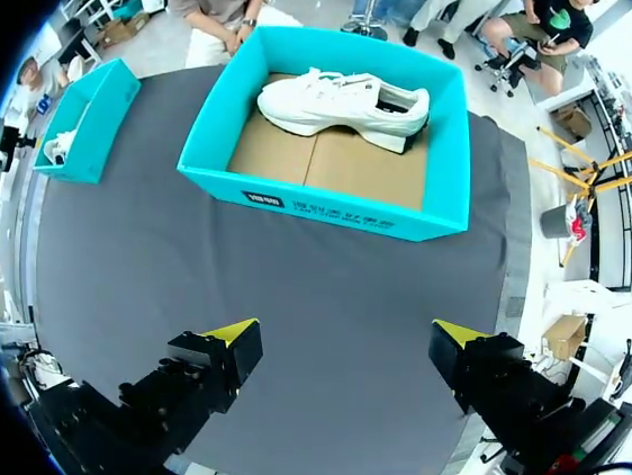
From point (474, 241), how far is point (396, 234), in cm? No need to be exact.

18

If I'm looking through this camera, how far away is point (339, 177), in cm? No need to be exact.

39

Say how far point (341, 435) is from point (514, 288). [cm] No need to be exact.

48

Who is nearer to the camera, point (249, 410) or point (197, 115)?

point (249, 410)

Depth reading at point (514, 288), in cm? No need to be exact.

38

